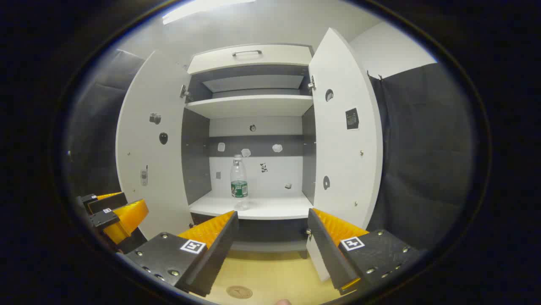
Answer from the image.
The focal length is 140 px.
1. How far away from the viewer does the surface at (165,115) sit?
It's about 31.5 cm away.
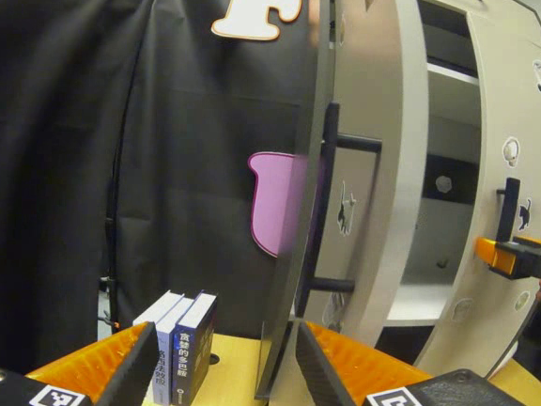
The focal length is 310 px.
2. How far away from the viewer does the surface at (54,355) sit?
It's about 53.9 cm away.
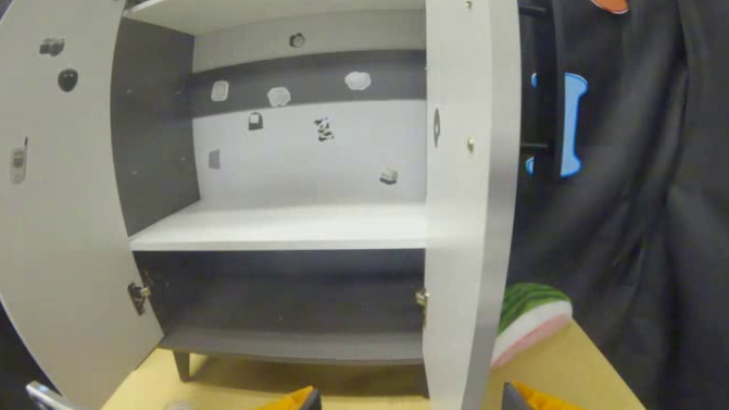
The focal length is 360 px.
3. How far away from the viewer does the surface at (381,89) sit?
It's about 68.9 cm away.
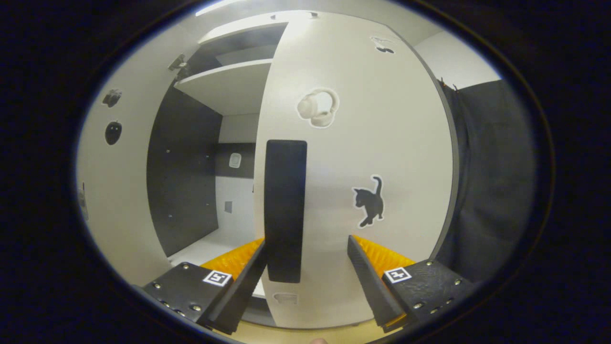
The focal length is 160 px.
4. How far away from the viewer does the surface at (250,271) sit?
It's about 8.5 cm away.
